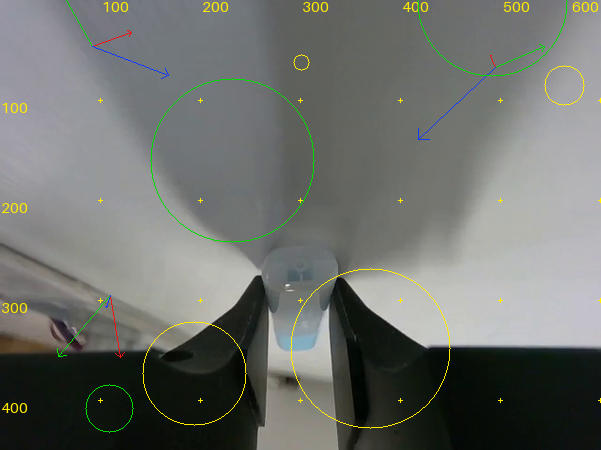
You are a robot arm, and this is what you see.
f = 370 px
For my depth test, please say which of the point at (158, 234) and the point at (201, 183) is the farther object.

point at (158, 234)

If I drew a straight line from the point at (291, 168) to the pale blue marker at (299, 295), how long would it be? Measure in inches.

1.8

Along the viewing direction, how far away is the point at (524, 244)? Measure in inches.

4.0

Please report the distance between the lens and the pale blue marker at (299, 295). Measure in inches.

4.6

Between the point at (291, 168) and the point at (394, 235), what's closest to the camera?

point at (291, 168)

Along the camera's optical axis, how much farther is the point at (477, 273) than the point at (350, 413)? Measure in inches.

1.8

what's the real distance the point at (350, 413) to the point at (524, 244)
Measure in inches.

2.6

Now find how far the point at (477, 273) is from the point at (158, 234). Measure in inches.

4.5

